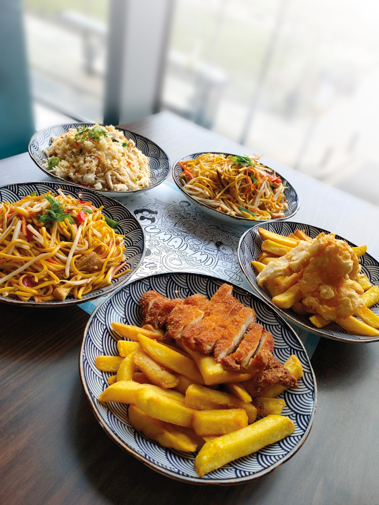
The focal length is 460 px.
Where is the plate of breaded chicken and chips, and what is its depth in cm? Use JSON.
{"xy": [198, 377], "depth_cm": 44.7}
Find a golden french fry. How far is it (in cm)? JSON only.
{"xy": [242, 442], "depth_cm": 40.7}
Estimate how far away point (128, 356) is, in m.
0.454
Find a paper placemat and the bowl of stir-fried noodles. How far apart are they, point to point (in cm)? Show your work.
Paper placemat: at (187, 244), depth ≈ 69.3 cm
Bowl of stir-fried noodles: at (235, 188), depth ≈ 77.6 cm
Offset in the image plane ≈ 12.5 cm
Depth offset = 77.6 - 69.3 = 8.3 cm
Distance = √(offset in the image plane² + depth offset²) = √(12.5² + 8.3²) = 15.0 cm
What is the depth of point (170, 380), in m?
0.442
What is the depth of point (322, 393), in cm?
52.4
